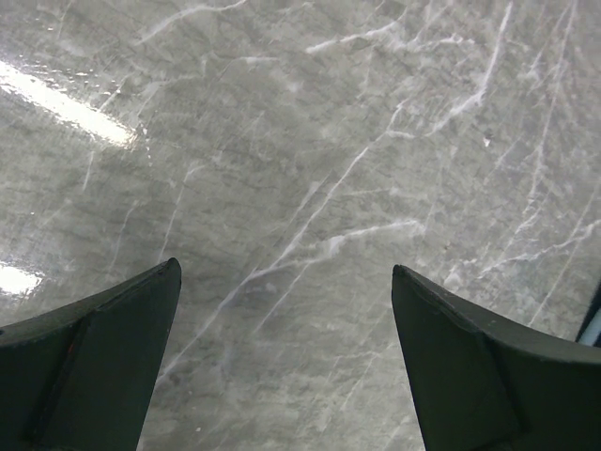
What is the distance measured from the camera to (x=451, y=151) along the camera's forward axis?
31.3 cm

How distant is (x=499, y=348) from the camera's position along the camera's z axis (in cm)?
7.0

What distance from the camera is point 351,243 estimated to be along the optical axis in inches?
10.69

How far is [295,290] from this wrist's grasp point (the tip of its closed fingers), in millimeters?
106

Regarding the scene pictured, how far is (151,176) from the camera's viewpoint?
20.0cm

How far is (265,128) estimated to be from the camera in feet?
0.750

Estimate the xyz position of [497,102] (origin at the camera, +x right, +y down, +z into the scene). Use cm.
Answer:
(18.3, -11.5, 33.6)

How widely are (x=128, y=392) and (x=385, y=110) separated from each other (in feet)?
0.799

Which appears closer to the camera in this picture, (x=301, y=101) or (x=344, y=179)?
(x=301, y=101)

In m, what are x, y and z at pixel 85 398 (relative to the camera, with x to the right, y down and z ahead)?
(-0.050, 0.040, 0.086)

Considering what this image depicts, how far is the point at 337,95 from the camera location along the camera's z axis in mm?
252

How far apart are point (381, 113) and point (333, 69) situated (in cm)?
5.0

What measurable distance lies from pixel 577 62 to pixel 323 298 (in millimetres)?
389

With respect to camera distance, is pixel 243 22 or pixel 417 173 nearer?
pixel 243 22

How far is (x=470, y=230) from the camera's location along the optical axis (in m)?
0.337

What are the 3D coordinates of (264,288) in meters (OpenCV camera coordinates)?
(-0.023, 0.040, 0.241)

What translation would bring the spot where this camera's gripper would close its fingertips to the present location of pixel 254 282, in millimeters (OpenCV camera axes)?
(-22, 17, 87)

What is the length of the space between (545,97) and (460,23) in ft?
0.467

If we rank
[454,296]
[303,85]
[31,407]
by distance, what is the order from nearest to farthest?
[31,407], [454,296], [303,85]

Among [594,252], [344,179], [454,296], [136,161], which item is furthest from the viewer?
[594,252]

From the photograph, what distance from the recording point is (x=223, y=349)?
23.1cm

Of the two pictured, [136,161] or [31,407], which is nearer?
[31,407]

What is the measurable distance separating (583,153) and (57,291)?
1.725 feet

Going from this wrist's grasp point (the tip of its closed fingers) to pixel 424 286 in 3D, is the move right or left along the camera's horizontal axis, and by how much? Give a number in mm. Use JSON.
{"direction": "right", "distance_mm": 46}

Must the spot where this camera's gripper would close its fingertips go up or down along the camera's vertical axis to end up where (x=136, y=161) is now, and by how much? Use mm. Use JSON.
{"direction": "up", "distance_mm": 53}

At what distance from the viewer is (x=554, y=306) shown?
42.9cm

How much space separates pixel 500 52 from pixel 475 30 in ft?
0.124
